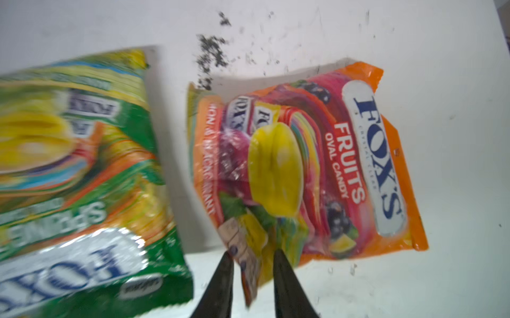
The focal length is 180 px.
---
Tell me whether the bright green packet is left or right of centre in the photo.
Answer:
Left
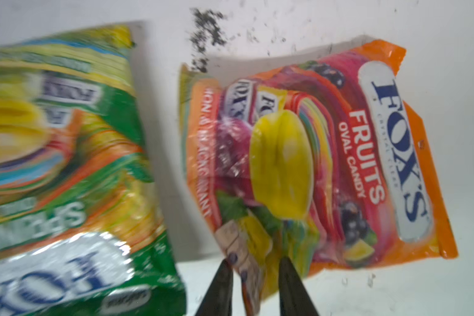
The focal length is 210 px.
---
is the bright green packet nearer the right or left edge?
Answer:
Left
